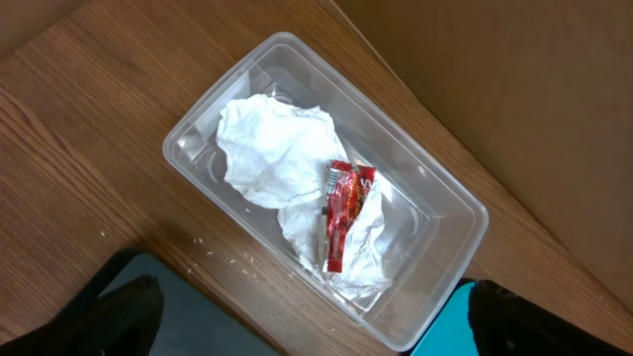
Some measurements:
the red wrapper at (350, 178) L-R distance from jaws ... Right 4.0 centimetres.
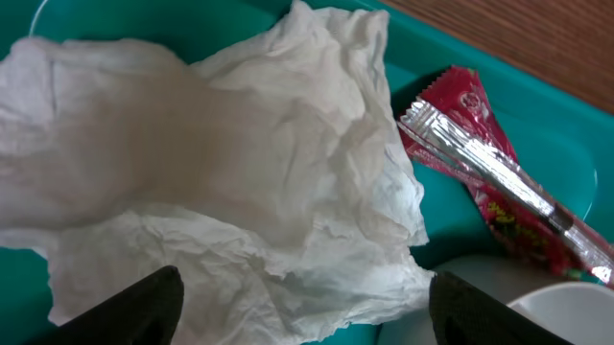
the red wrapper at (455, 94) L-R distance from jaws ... Right 5.6 centimetres.
